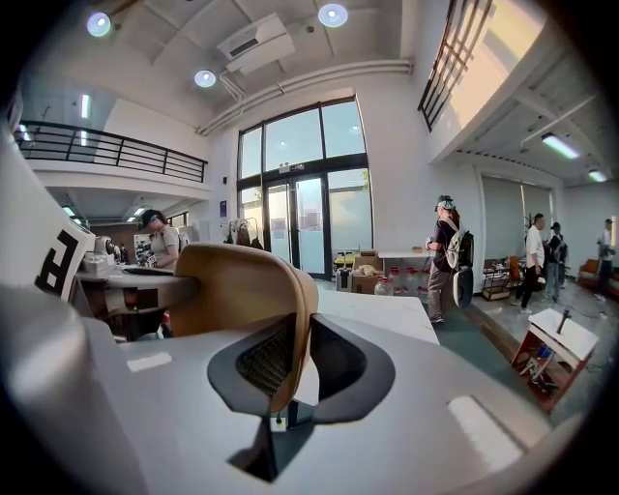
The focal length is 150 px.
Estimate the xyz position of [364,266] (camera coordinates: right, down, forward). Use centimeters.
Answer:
(83.4, 35.6, 211.3)

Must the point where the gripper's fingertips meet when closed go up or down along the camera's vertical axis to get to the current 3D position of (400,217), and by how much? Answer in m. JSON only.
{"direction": "up", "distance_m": 0.506}

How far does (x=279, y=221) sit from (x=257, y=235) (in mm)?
589

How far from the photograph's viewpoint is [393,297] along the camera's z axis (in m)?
0.719

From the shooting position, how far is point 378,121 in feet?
7.207

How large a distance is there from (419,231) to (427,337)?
242.5 cm

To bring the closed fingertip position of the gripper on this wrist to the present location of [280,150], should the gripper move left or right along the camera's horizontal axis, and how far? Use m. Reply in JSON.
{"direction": "left", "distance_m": 0.680}

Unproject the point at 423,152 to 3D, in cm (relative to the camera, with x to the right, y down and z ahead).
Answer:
(206.7, -164.2, 199.0)

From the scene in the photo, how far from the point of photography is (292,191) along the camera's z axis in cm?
321.3

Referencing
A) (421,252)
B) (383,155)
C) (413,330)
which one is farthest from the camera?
(383,155)

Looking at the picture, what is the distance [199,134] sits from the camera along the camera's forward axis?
3.303 meters

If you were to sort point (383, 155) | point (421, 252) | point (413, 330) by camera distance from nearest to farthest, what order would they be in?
1. point (413, 330)
2. point (421, 252)
3. point (383, 155)

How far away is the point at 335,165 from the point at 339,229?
134.3 centimetres

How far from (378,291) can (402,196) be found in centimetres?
171.2

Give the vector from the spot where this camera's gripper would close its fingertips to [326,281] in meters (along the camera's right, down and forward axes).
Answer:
(0.386, 0.793, 2.984)

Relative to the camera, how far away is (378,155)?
2.308 meters

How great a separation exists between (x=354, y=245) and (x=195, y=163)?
4930mm

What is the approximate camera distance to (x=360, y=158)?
2621 mm

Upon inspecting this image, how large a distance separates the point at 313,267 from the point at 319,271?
15.8 centimetres

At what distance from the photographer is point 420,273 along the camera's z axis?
1.818 meters

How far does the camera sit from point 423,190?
209.8 centimetres

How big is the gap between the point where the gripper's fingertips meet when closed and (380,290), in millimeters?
1876

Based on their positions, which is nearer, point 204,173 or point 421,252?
point 421,252

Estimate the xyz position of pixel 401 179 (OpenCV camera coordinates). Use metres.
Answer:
(1.643, -1.125, 2.213)

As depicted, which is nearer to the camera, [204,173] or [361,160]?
[361,160]

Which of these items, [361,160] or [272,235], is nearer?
[361,160]

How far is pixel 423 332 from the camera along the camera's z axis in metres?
0.411
